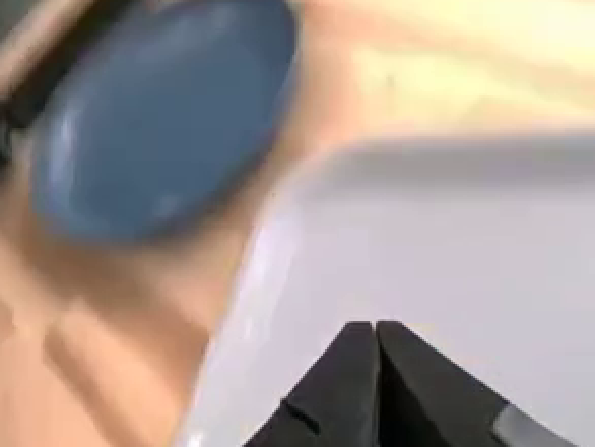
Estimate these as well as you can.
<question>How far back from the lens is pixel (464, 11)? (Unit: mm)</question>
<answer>429 millimeters</answer>
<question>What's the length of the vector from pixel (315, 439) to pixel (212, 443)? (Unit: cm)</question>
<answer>29.3 centimeters</answer>
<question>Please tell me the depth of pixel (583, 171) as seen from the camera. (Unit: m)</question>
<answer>0.319 meters</answer>
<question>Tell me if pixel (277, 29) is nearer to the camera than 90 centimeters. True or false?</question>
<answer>True</answer>
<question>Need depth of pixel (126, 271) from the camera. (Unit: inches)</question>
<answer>18.3 inches</answer>
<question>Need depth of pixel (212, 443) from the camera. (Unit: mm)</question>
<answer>340 millimeters</answer>
